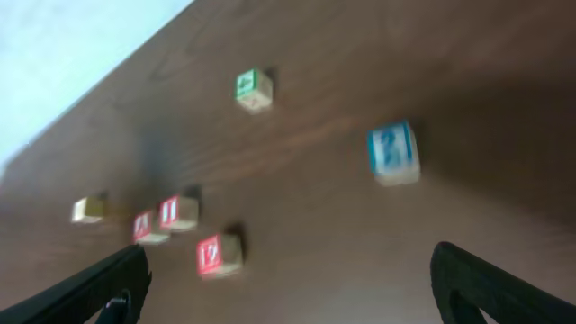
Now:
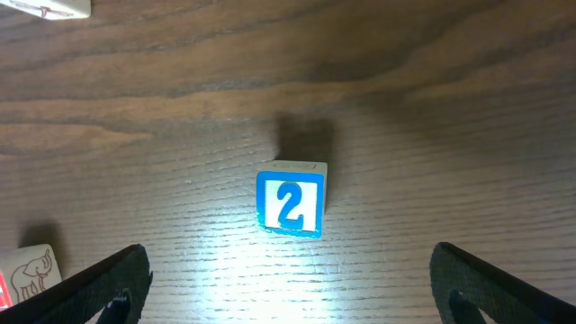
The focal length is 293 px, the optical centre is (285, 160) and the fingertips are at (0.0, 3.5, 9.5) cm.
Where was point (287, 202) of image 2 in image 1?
[387, 142]
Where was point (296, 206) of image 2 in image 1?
[393, 142]
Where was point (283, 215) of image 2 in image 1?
[385, 151]
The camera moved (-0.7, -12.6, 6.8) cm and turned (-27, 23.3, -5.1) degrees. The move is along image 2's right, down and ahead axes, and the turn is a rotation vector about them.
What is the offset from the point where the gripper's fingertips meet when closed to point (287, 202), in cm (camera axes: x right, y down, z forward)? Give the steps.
Same point in image 1: (387, 142)
Lens distortion: small
Without the rotation = (387, 142) rotated by (27, -23.3, 5.1) degrees = (275, -3)
Disparity in y = -3 - 202 = -205 px
Pixels from centre = -3 - 160 = -163 px
Depth = (focal length × move down - pixels from centre × move ahead) / disparity = (293 × (-12.6) - (-163) × 6.8) / (-205) = (-3691.8 - (-1108.4)) / (-205) = -2583.4 / (-205) = 12.6 cm
Right of the camera = (x - centre x) × depth / focal length = (287 - 285) × 12.6 / 293 = 0.1 cm
Down from the camera = (y - centre y) × depth / focal length = (202 - 160) × 12.6 / 293 = 1.8 cm
Offset = (right, down, depth) - fingertips = (0.1, 1.8, 12.6) - (0.0, 3.5, 9.5) = (0.1, -1.7, 3.1) cm
Between the fingers? no
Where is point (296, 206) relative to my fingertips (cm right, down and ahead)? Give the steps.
Same point in image 1: (393, 142)
Lens distortion: small
Without the rotation = (393, 142) rotated by (27, -23.3, 5.1) degrees = (281, -2)
Disparity in y = -2 - 206 = -208 px
Pixels from centre = -2 - 160 = -162 px
Depth = (focal length × move down - pixels from centre × move ahead) / disparity = (293 × (-12.6) - (-162) × 6.8) / (-208) = (-3691.8 - (-1101.6)) / (-208) = -2590.2 / (-208) = 12.5 cm
Right of the camera = (x - centre x) × depth / focal length = (296 - 285) × 12.5 / 293 = 0.5 cm
Down from the camera = (y - centre y) × depth / focal length = (206 - 160) × 12.5 / 293 = 2.0 cm
Offset = (right, down, depth) - fingertips = (0.5, 2.0, 12.5) - (0.0, 3.5, 9.5) = (0.5, -1.5, 3.0) cm
Between the fingers? no
